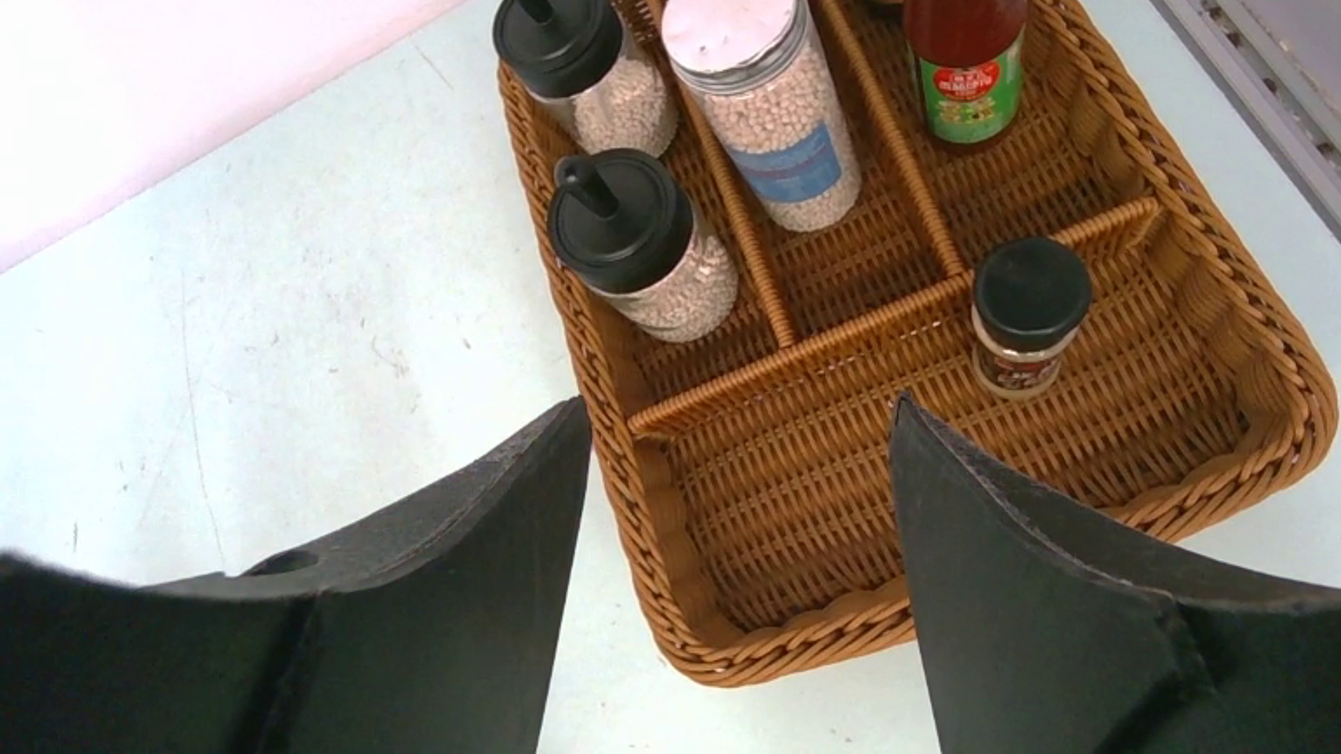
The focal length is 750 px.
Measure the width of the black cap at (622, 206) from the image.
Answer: 2.6 inches
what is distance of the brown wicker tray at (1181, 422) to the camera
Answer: 13.3 inches
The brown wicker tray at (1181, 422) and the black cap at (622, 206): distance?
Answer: 10.6 inches
